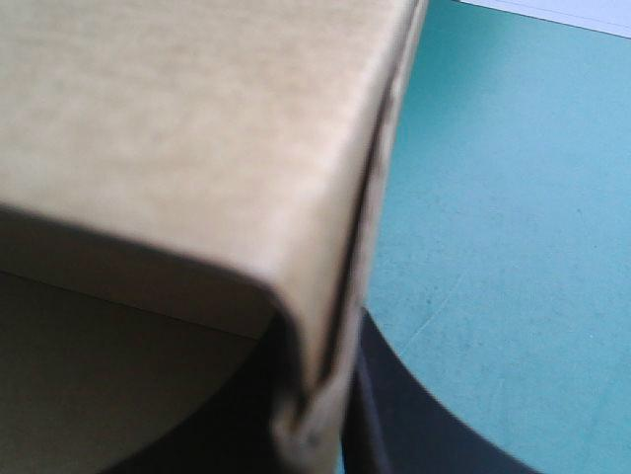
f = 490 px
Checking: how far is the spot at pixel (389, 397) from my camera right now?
80 mm
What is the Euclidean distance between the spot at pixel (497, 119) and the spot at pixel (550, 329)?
159 mm
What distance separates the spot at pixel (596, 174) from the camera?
316 mm
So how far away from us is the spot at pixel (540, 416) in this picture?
221 mm
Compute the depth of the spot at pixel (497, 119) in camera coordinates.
347 mm
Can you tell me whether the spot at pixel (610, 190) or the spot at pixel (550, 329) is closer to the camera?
the spot at pixel (550, 329)
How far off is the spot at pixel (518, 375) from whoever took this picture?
233 mm
